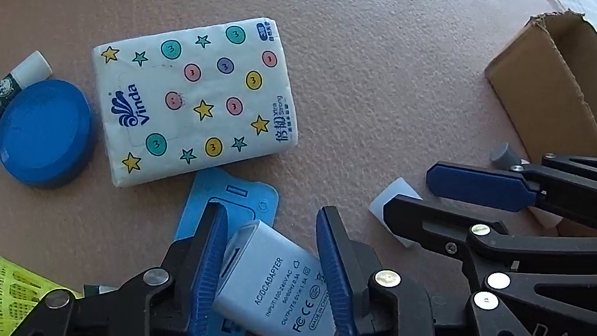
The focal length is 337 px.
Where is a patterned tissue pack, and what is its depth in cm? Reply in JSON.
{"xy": [194, 99], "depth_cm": 11.9}
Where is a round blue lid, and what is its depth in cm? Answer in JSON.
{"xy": [44, 132], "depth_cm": 12.0}
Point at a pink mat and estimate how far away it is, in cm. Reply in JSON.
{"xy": [379, 59], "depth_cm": 19.5}
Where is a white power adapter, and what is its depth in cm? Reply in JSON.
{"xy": [279, 290], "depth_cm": 10.2}
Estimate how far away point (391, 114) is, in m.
0.18
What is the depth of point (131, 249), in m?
0.12
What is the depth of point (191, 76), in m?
0.12
